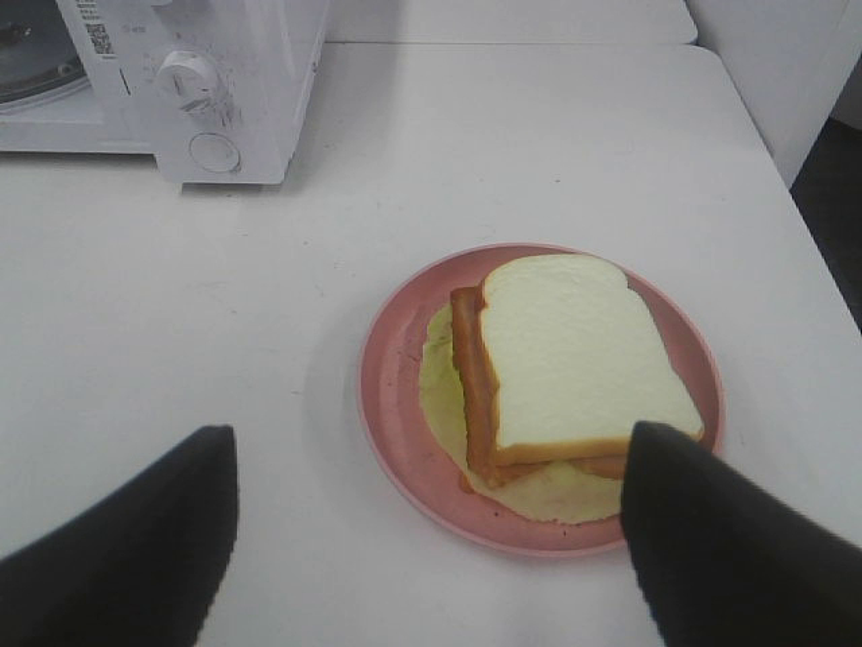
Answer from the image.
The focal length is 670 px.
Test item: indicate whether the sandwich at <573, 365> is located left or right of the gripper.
Right.

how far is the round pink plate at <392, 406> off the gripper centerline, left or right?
1.7 cm left.

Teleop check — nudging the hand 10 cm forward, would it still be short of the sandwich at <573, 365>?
Yes.

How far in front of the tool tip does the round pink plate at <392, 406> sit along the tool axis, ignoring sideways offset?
About 24.4 cm.

